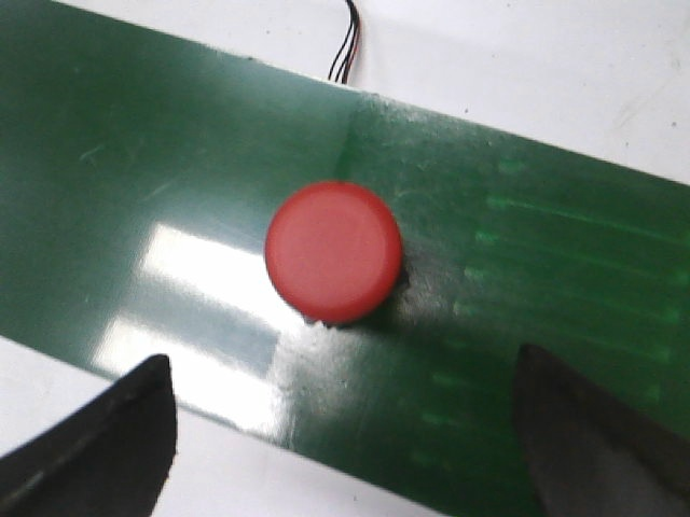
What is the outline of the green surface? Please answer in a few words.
A long, straight-edged strip
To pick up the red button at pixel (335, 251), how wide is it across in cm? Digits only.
4.0
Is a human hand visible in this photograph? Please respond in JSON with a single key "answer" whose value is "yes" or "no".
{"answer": "no"}
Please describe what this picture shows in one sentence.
A round red object resembling a button sits on a glossy dark green panel over a white surface, with thin wires at the panel's upper edge and two blurry dark gripper fingers at the bottom corners.
